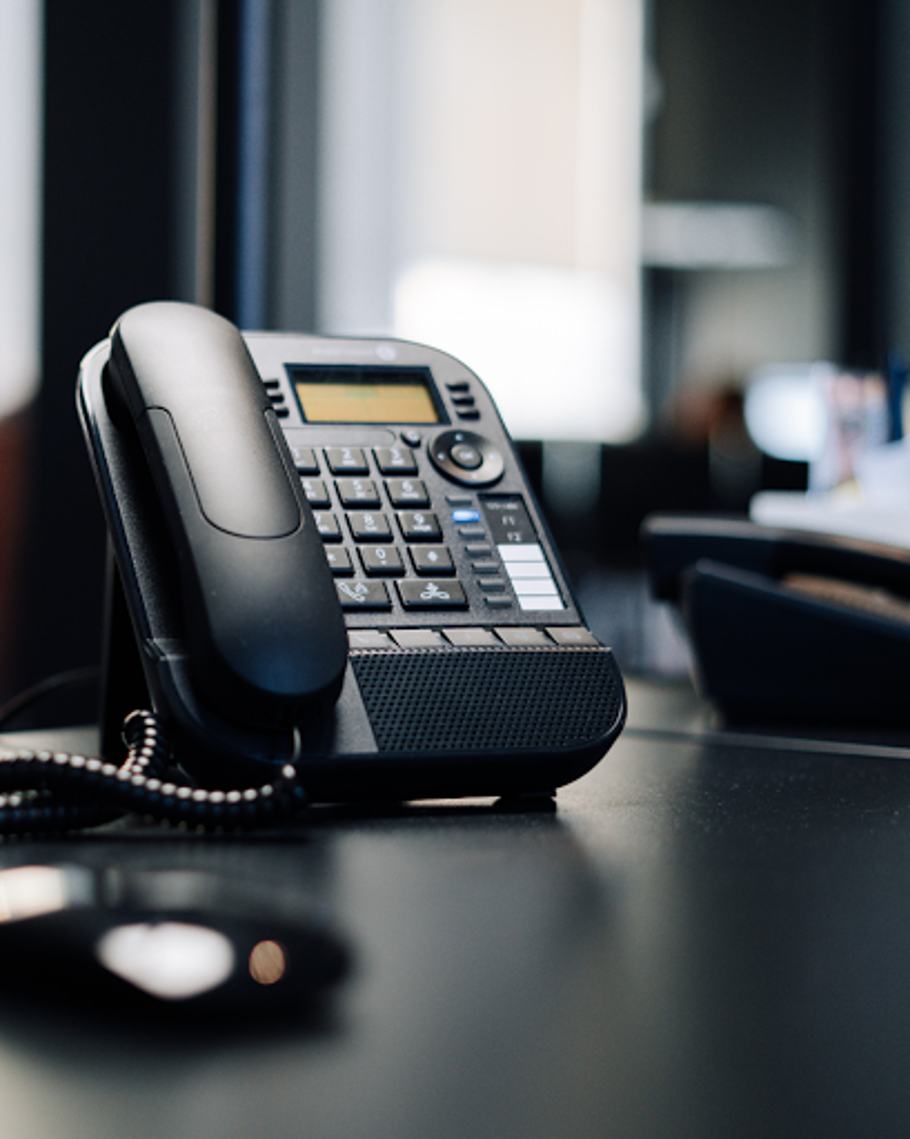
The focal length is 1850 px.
In camera coordinates, the spot at pixel (481, 599) has a depth of 67.5cm.
Going straight from the spot at pixel (481, 599) to the function button @ (432, 595) covers 1.9cm.
The distance from the camera to the function button @ (432, 595) is 66.9cm.
The lcd display screen is at a depth of 72.7cm.
The camera's distance to the speaker grille comes out to 63.8cm.
The spot at pixel (412, 801) has a depth from the camera of 64.4cm.
The z-distance from the camera to the spot at pixel (459, 648) is 64.6cm.
